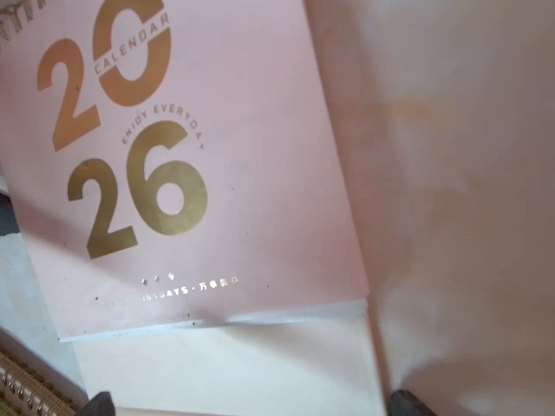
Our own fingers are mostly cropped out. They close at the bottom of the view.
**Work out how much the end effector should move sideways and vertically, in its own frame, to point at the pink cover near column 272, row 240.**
Move the gripper 7mm right and 46mm up.

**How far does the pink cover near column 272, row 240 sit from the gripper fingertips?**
Distance is 52mm.

